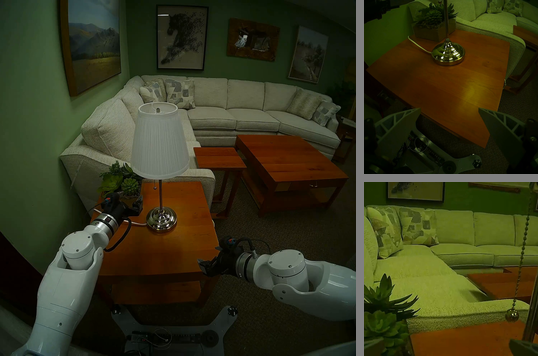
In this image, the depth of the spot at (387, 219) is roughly 1.7 meters.
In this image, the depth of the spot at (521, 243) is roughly 2.8 meters.
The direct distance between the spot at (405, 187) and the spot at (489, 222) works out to 1.2 meters.
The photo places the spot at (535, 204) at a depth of 3.2 meters.
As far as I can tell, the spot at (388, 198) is 2.6 meters from the camera.
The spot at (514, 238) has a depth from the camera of 2.7 meters.
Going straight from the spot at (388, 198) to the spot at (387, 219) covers 1.1 meters.
